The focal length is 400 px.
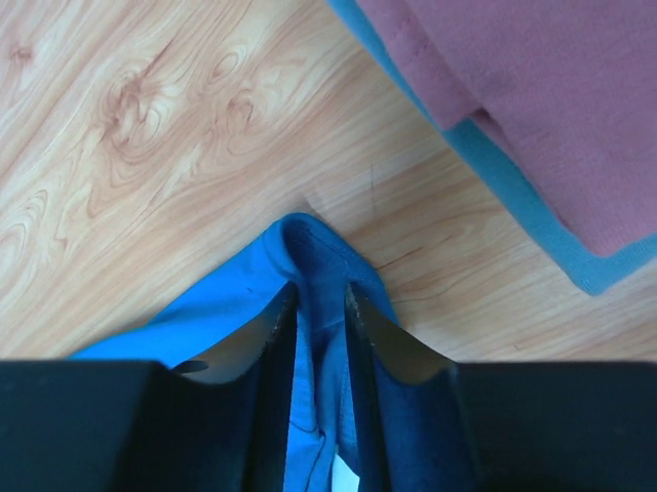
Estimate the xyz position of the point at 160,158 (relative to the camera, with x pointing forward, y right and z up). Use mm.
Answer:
(173, -71, 37)

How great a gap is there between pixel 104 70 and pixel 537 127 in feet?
0.591

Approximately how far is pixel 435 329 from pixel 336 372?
0.045 metres

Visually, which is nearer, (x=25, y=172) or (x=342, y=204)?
(x=342, y=204)

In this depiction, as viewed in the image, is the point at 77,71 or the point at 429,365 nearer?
the point at 429,365

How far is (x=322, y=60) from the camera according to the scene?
135 mm

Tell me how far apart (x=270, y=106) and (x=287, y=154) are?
0.062ft

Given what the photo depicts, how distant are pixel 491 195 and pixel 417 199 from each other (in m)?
0.023

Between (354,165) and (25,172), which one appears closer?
(354,165)

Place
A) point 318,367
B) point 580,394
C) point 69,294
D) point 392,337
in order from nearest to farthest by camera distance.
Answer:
point 580,394, point 392,337, point 318,367, point 69,294

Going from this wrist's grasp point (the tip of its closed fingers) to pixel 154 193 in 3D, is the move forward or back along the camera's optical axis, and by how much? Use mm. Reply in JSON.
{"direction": "forward", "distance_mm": 30}

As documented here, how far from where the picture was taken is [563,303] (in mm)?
124

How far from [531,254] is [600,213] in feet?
0.201

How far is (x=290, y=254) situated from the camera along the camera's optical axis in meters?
0.155

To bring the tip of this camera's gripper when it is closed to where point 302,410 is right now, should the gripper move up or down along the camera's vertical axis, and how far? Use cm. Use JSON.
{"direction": "down", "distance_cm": 4.9}

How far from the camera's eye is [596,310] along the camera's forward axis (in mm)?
121

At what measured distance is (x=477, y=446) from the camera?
35 millimetres

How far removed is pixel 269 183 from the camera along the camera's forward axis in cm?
15.5

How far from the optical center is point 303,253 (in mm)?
153

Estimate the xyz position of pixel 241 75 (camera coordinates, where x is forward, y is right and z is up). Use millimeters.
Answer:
(148, -31, 63)

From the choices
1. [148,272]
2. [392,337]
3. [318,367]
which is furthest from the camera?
[148,272]

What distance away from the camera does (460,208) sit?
0.129 metres

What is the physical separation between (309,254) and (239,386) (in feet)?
0.308

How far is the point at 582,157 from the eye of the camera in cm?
6.4

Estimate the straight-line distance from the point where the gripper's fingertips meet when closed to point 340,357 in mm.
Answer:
27

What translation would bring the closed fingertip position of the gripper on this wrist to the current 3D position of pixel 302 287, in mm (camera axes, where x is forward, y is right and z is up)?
(4, -7, 4)

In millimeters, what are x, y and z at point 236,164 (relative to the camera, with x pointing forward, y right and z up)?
(158, -35, 32)
